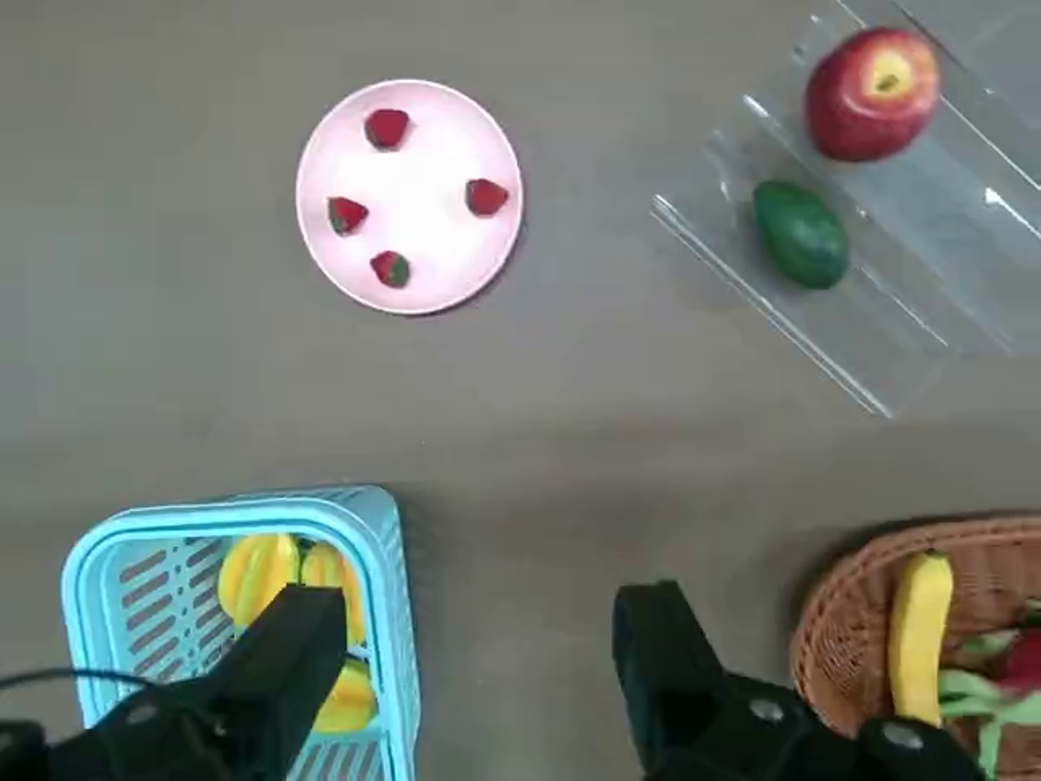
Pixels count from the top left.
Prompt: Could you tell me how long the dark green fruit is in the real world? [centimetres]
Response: 9.7 cm

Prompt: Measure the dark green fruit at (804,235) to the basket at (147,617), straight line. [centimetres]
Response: 59.6 cm

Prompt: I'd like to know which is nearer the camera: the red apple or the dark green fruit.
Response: the red apple

